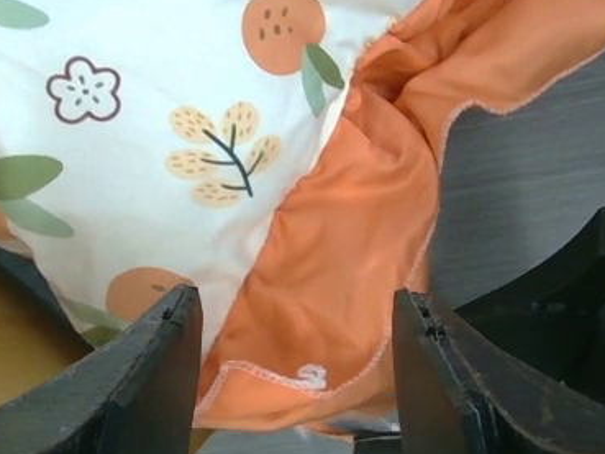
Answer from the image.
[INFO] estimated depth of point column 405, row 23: 281 mm
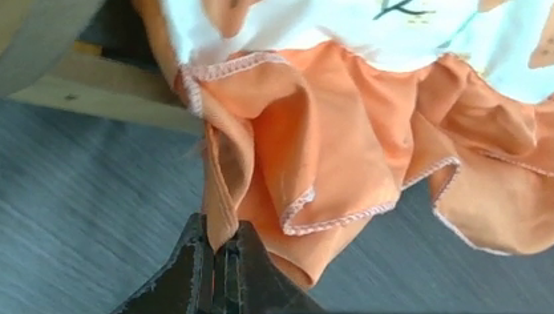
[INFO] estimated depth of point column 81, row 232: 262 mm
